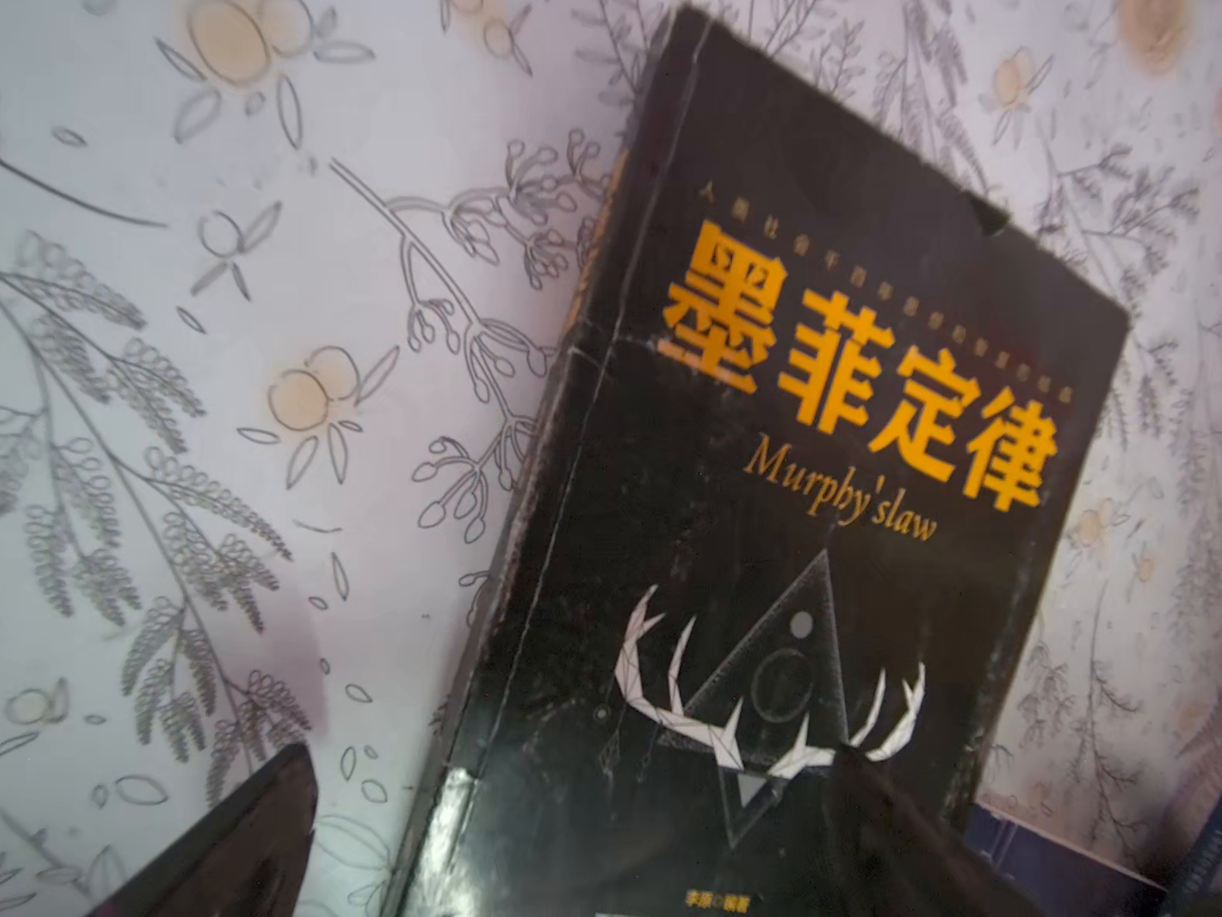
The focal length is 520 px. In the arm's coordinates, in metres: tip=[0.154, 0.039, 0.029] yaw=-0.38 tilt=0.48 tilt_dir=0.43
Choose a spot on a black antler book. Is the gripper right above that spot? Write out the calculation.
Black antler book: pixel (828, 386)
Spot straight below the gripper: (543, 732)
Gap right in the picture ~ 0.068 m
Gap up in the picture ~ 0.067 m
Picture right, in the arm's axes = (cos(yaw), sin(yaw)) = (cos(-0.38), sin(-0.38)) = (0.929, -0.371)
Picture up, in the arm's axes = (-sin(yaw), cos(yaw)) = (0.371, 0.929)
Move = gap right * picture right + gap up * picture up = 0.068 * (0.929, -0.371) + 0.067 * (0.371, 0.929) = (0.088, 0.037) m
Goal = tip + move = (0.154, 0.039) + (0.088, 0.037) = (0.242, 0.076) m
Distance to move = sqrt(0.088**2 + 0.037**2) = 0.095 m
Lined up (within 0.02 m)? 0.095 >= 0.02, so no
